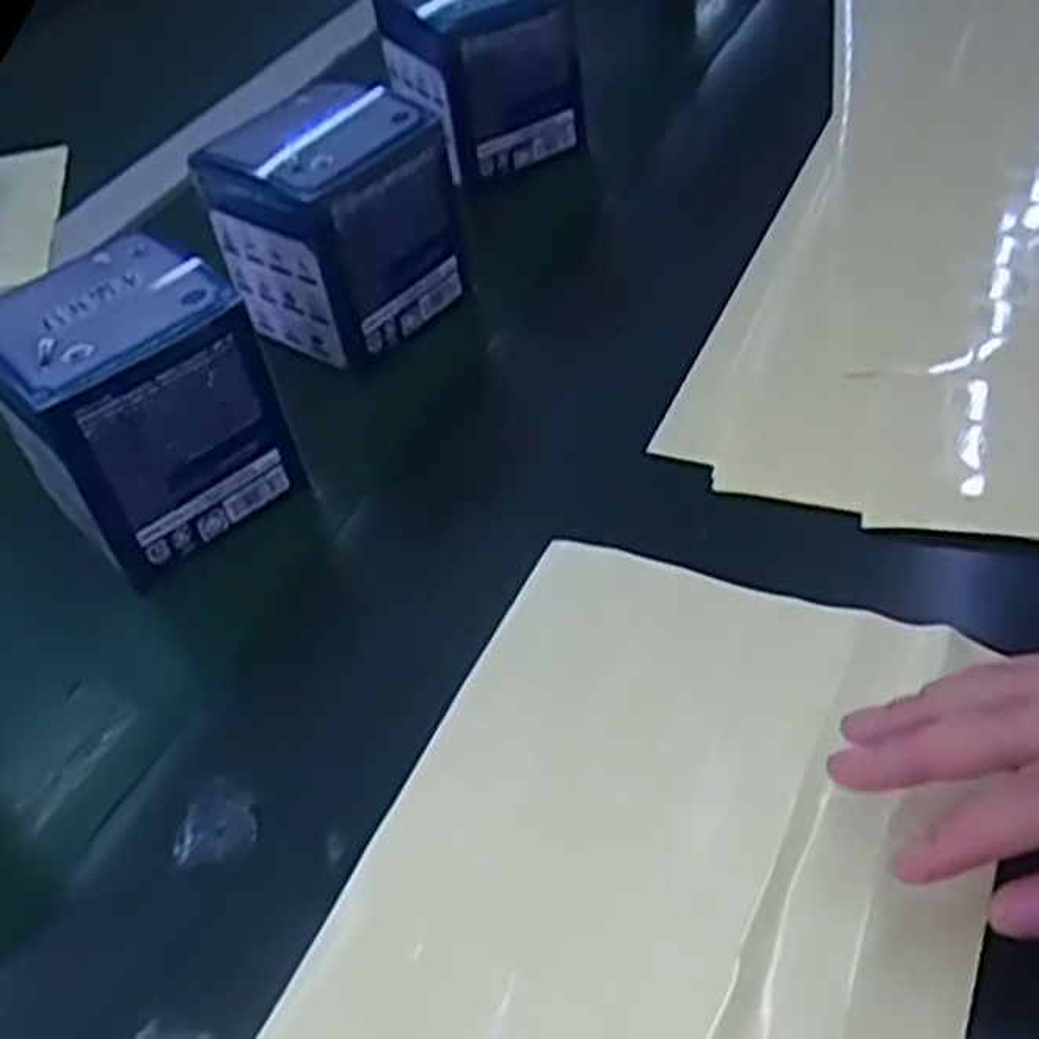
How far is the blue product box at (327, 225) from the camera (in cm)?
50.0
